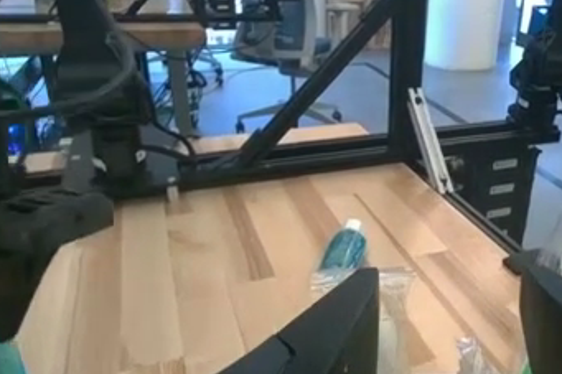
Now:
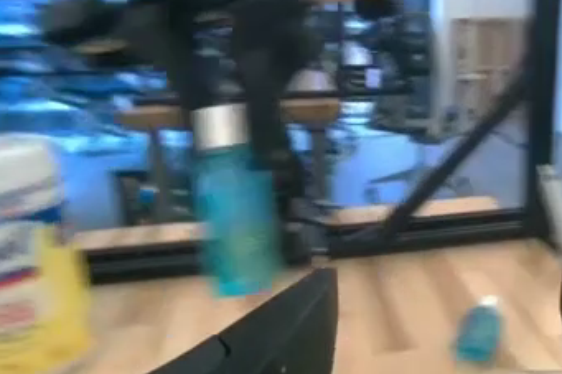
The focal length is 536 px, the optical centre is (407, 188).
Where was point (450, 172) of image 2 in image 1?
[316, 96]
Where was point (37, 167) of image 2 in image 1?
out of view
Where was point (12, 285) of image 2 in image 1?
out of view
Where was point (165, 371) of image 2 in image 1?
on the gripper
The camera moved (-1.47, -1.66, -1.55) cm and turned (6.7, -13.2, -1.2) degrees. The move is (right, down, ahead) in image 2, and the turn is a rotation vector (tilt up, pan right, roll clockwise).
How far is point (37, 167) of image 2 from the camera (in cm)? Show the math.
Match in image 1: out of view, so can't triangulate
Depth by eye ≈ 44.5 cm
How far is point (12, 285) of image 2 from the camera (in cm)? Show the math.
Match in image 1: out of view, so can't triangulate
Depth by eye ≈ 42.5 cm
